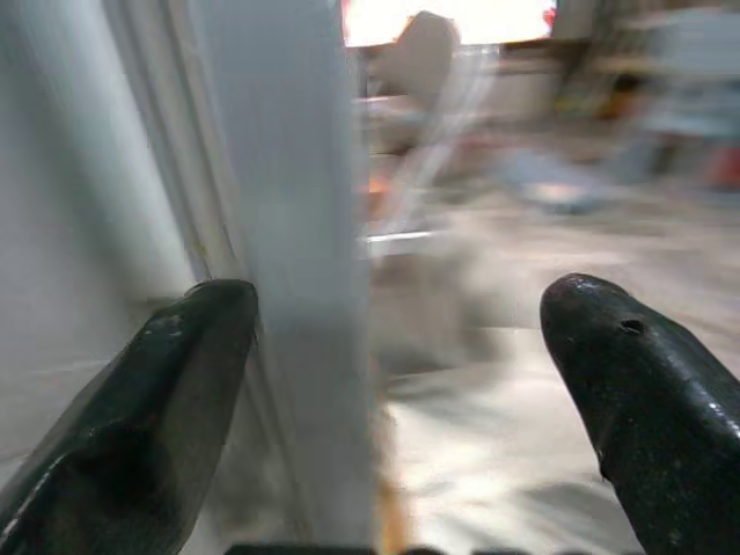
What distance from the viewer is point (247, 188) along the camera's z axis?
9.8 cm

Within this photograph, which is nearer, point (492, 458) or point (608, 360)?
point (608, 360)

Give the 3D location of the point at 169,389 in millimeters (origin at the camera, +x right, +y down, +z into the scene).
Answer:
(-27, 15, 65)

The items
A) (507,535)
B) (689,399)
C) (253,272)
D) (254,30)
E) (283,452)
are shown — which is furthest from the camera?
(507,535)

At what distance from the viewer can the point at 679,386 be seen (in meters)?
0.064

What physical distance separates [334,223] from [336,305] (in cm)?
2.3

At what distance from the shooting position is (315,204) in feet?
0.336

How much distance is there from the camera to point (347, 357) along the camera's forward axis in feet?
0.437

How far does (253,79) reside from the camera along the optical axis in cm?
8.7

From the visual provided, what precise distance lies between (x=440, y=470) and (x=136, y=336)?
36.70 inches

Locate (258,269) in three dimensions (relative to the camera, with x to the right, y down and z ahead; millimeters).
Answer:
(-25, -2, 108)

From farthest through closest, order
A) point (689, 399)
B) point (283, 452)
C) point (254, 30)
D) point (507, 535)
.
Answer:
point (507, 535) → point (283, 452) → point (254, 30) → point (689, 399)

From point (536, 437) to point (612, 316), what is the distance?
985 millimetres

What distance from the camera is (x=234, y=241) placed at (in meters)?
0.104

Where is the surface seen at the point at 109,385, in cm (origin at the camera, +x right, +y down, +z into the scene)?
(-3.5, 1.5, 6.4)

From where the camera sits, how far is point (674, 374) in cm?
6.6

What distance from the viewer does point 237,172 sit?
96mm

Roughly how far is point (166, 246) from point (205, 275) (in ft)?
0.034

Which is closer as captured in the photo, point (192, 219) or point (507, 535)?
point (192, 219)

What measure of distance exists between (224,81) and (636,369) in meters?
0.084

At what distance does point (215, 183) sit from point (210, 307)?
2.9cm

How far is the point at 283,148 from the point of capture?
9.5 centimetres
